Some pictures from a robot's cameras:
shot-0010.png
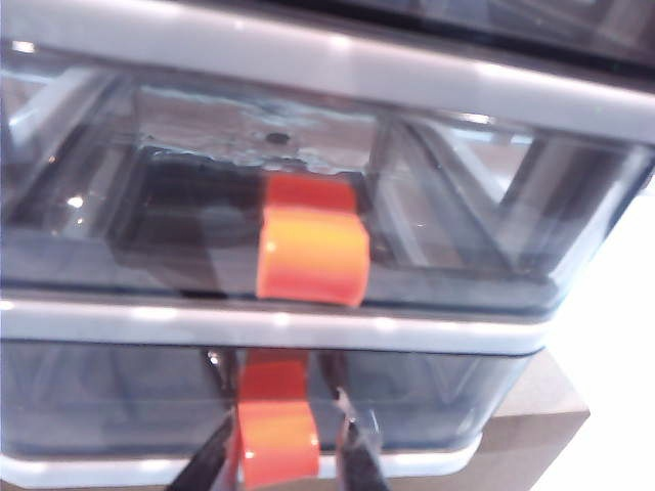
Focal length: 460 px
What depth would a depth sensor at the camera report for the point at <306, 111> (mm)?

Roughly 76 millimetres.

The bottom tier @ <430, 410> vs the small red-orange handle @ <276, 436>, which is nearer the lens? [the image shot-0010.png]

The small red-orange handle.

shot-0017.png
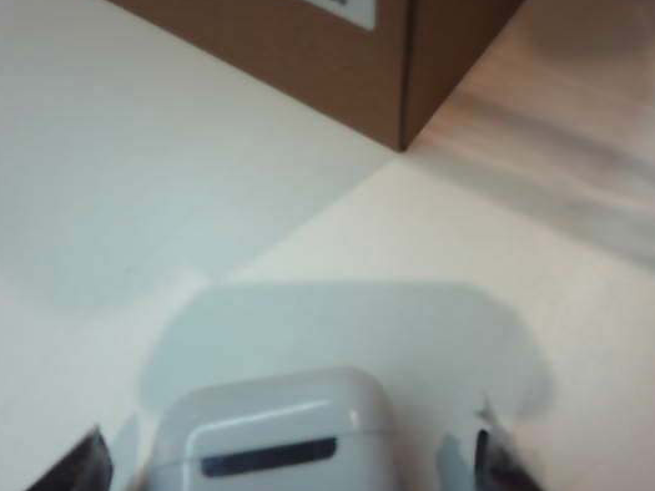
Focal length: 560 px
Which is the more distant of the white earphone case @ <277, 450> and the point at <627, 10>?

The point at <627, 10>.

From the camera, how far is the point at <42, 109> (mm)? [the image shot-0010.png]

Roughly 70 millimetres.

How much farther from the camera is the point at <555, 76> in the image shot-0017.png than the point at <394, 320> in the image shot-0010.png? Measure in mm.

54 millimetres.

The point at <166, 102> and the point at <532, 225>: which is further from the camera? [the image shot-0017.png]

The point at <166, 102>.

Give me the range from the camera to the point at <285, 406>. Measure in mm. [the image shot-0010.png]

Roughly 111 millimetres.

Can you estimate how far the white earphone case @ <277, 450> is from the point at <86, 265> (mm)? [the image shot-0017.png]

Roughly 65 millimetres.

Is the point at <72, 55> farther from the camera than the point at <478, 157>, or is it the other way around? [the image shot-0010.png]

The point at <478, 157>.

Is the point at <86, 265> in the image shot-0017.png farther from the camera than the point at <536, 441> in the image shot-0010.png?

No.

